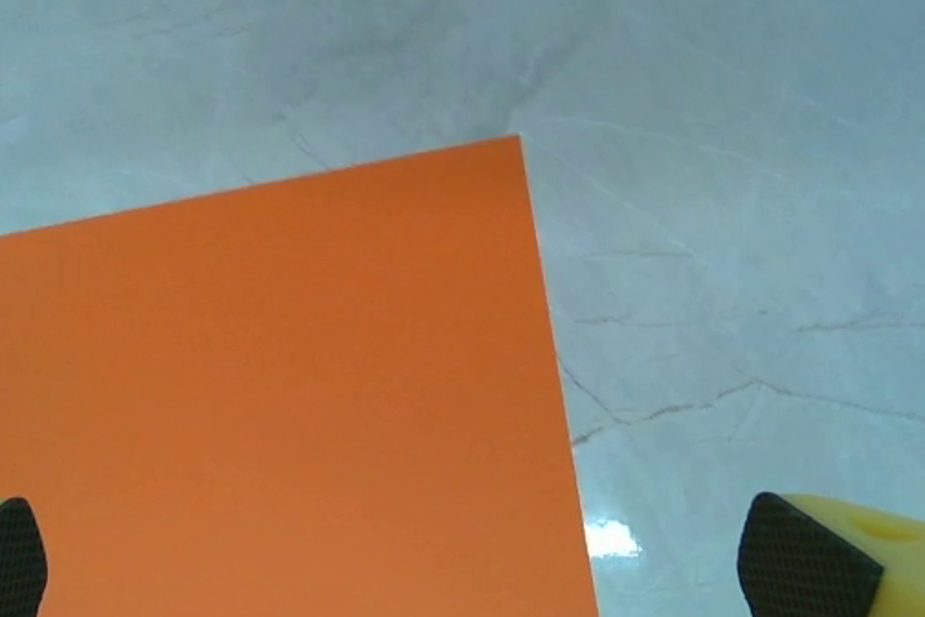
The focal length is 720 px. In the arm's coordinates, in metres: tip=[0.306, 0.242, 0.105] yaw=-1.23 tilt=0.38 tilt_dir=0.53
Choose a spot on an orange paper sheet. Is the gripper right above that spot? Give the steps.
Orange paper sheet: at (270, 404)
Spot straight below the gripper: (415, 367)
Error right in the picture ≈ -0.039 m
Error up in the picture ≈ -0.011 m
Picture right, in the arm's axes = (cos(yaw), sin(yaw)) = (cos(-1.23), sin(-1.23)) = (0.334, -0.942)
Picture up, in the arm's axes = (-sin(yaw), cos(yaw)) = (0.942, 0.334)
Move = error right × picture right + error up × picture up = -0.039 × (0.334, -0.942) + (-0.011) × (0.942, 0.334) = (-0.023, 0.033) m
Target = tip + move = (0.306, 0.242) + (-0.023, 0.033) = (0.283, 0.275) m
Length of the move = √((-0.023)² + 0.033²) = 0.040 m
Lined up (within 0.02 m)? 0.040 ≥ 0.02, so no
